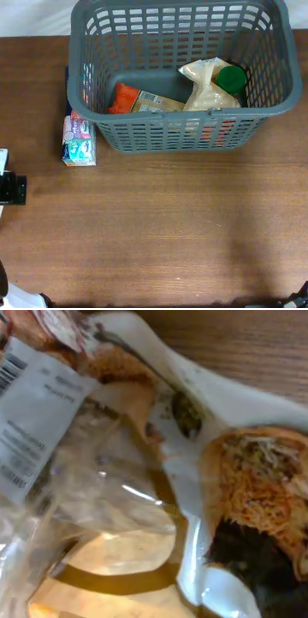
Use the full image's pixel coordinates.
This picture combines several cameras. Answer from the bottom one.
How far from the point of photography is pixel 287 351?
0.09 meters

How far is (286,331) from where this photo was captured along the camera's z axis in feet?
0.30

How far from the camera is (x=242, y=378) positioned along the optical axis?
100 mm

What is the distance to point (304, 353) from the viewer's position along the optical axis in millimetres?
94

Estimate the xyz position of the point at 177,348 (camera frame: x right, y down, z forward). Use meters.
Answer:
(0.008, -0.041, 0.099)

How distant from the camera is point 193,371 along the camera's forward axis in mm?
98

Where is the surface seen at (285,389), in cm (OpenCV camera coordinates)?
(4.6, -2.6, 10.0)

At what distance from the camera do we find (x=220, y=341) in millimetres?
96

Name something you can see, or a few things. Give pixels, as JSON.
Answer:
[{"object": "snack pouch", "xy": [143, 481]}]

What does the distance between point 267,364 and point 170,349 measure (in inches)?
1.31

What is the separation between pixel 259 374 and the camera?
9.9cm

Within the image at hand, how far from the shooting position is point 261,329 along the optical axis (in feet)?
0.30
